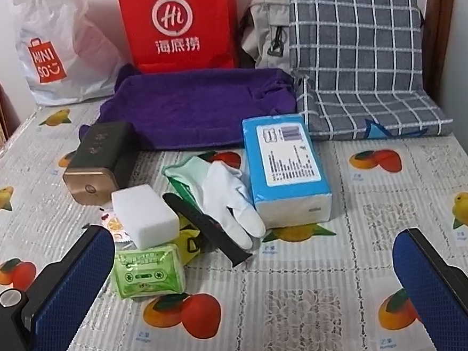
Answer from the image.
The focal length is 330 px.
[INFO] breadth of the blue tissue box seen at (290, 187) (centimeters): 8.8
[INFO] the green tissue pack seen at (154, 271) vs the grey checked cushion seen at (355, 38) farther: grey checked cushion
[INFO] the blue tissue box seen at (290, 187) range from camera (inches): 14.5
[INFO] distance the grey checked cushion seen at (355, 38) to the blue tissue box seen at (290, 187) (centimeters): 35.6
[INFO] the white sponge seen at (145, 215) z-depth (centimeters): 32.6
